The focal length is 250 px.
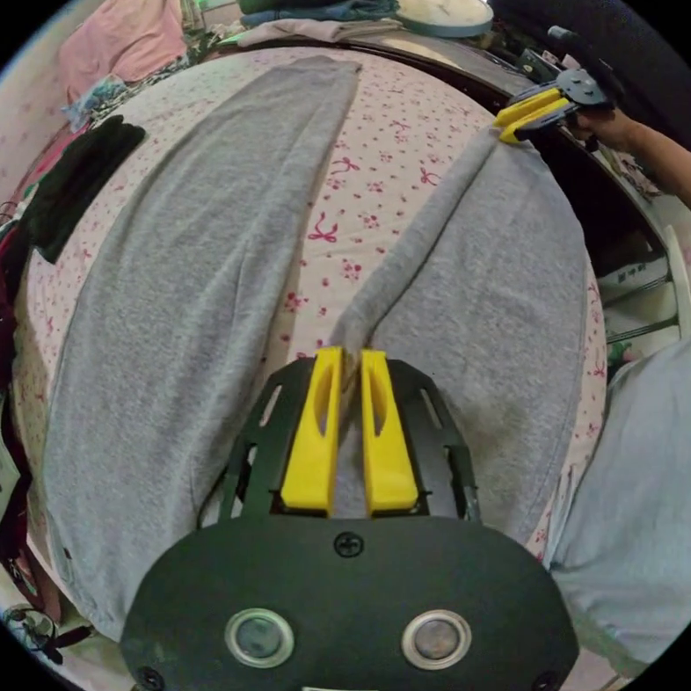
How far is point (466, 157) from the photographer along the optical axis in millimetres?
252

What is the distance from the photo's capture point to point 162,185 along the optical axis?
0.248 m

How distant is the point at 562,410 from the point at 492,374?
112mm

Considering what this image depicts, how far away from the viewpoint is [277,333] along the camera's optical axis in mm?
210

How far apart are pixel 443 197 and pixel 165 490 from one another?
1.335 ft

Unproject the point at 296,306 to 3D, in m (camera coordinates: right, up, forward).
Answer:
(-0.043, 0.035, 0.215)

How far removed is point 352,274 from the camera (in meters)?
0.220

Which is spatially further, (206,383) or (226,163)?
(226,163)

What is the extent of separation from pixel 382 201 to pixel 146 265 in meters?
0.276

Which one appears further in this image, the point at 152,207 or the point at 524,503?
the point at 152,207

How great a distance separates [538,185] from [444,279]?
25.3 cm

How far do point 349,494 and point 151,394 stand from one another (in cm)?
20.1

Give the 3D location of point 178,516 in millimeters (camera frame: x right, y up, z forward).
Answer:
(-145, -144, 151)

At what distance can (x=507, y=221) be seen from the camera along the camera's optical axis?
0.778 feet

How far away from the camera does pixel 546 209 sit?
9.56 inches

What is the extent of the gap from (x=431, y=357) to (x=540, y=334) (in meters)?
0.136

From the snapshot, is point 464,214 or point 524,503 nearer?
point 524,503

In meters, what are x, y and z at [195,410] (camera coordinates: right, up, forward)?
(-0.127, -0.054, 0.183)

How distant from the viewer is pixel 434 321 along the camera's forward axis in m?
0.213

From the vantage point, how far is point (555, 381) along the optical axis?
209mm

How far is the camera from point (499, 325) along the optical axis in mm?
214
